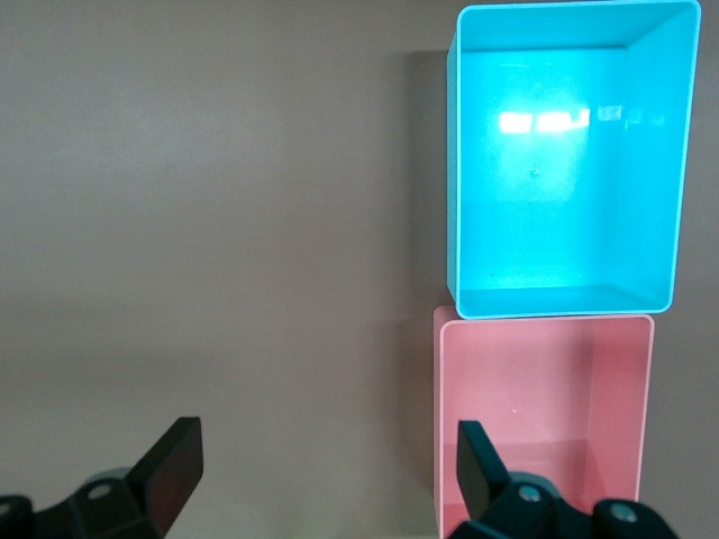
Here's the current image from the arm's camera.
### Where in the image do you see a pink bin, and how far from the camera (in m)? Don't guess: give 'missing' if it isn't shown.
(539, 410), 0.60 metres

